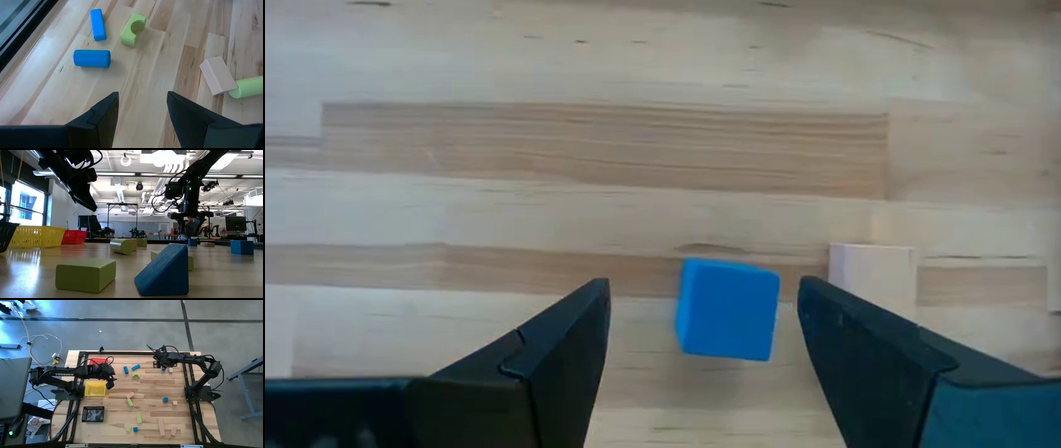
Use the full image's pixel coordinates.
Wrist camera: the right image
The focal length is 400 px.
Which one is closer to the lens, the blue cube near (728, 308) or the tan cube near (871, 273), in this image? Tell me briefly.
Should be the blue cube.
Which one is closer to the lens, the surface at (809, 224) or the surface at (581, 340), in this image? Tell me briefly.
Should be the surface at (581, 340).
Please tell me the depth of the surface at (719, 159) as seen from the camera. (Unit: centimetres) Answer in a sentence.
It's about 16.7 centimeters away.
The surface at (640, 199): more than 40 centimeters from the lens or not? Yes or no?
No
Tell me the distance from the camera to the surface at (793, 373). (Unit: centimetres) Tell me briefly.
Depth: 16.7 centimeters.
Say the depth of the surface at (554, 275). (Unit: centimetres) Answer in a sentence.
I'd estimate 16.1 centimeters.
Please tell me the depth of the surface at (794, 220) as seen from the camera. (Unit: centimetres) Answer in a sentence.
Its depth is about 16.9 centimeters.
